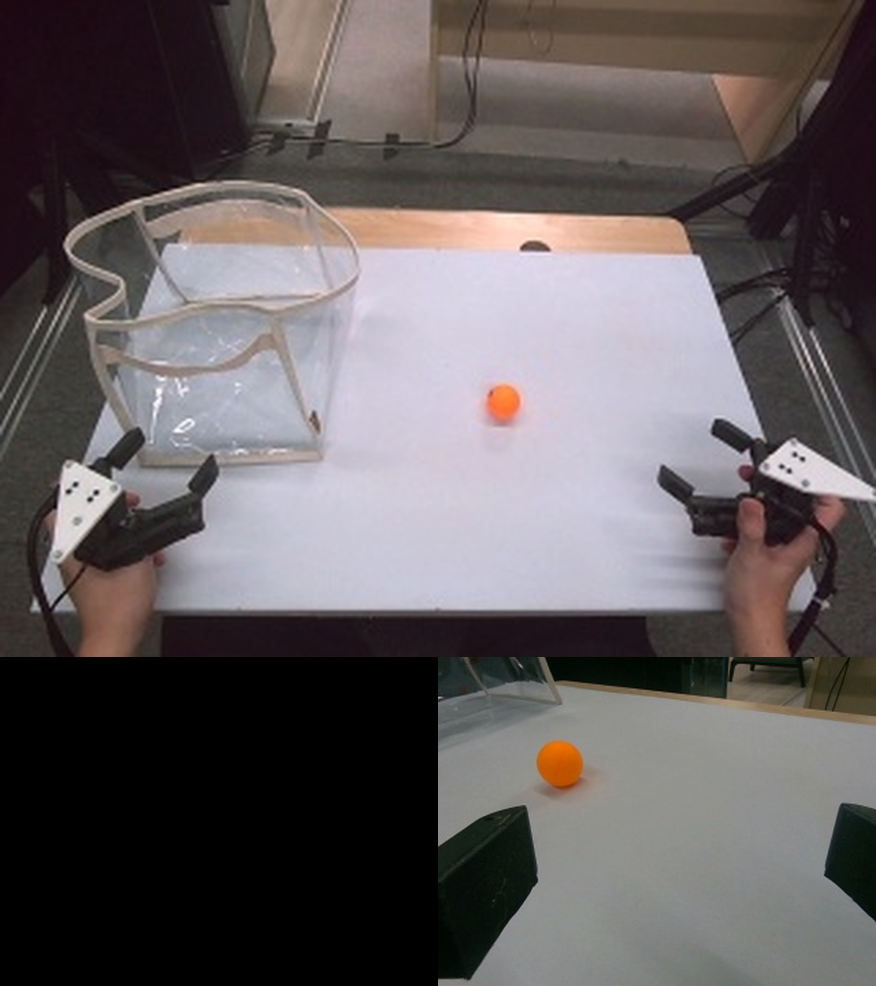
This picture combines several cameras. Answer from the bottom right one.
- the ball at (560, 761) how wide
- about 0.039 metres
- Depth to the ball at (560, 761), please.
- about 0.252 metres
